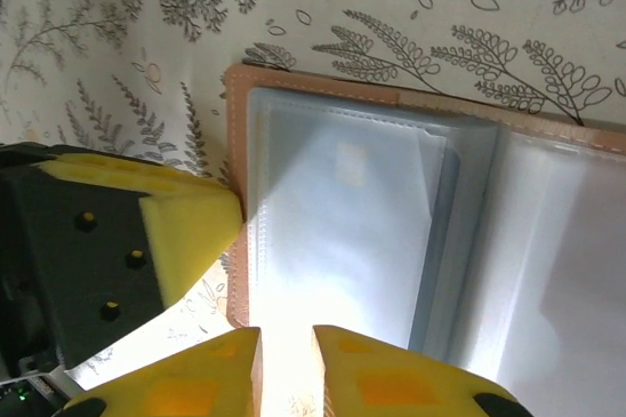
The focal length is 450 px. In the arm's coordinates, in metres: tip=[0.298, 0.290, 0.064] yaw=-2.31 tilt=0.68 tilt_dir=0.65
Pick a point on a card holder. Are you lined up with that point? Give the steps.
Card holder: pixel (359, 224)
Going straight down, the gripper lands at: (367, 276)
Offset right in the picture ≈ -0.002 m
Offset up in the picture ≈ 0.014 m
Picture right, in the arm's axes = (cos(yaw), sin(yaw)) = (cos(-2.31), sin(-2.31)) = (-0.674, -0.739)
Picture up, in the arm's axes = (-sin(yaw), cos(yaw)) = (0.739, -0.674)
Move = offset right · picture right + offset up · picture up = -0.002 · (-0.674, -0.739) + 0.014 · (0.739, -0.674) = (0.012, -0.008) m
Target = tip + move = (0.298, 0.290) + (0.012, -0.008) = (0.310, 0.282) m
Distance to move = √(0.012² + (-0.008)²) = 0.014 m
Lined up (within 0.02 m)? 0.014 < 0.02, so yes
